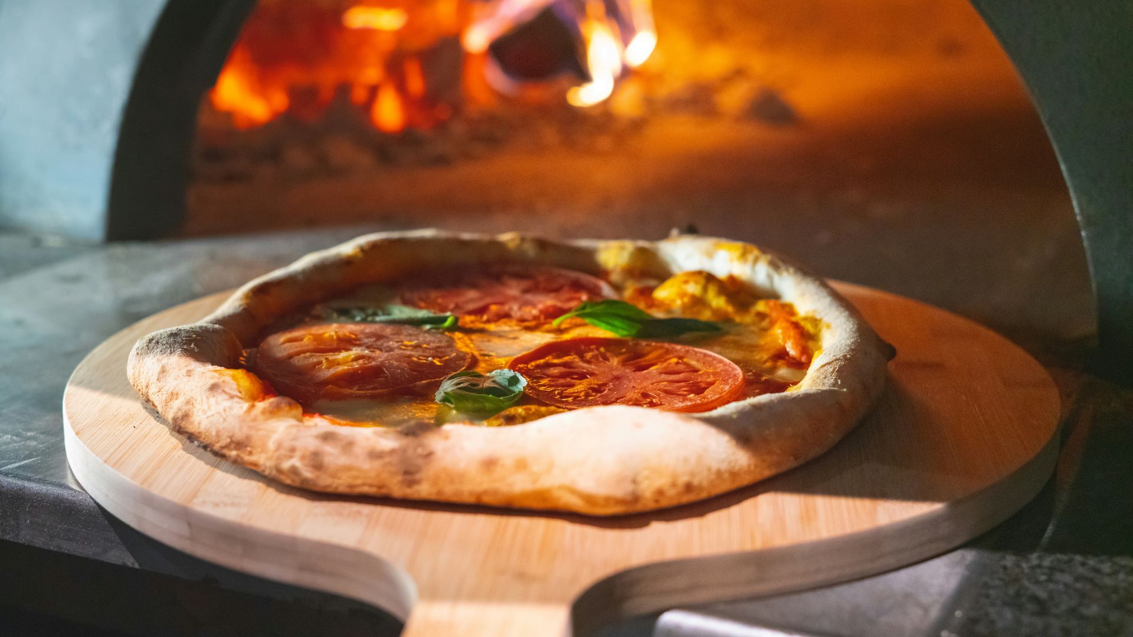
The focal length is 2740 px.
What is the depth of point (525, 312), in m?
0.97
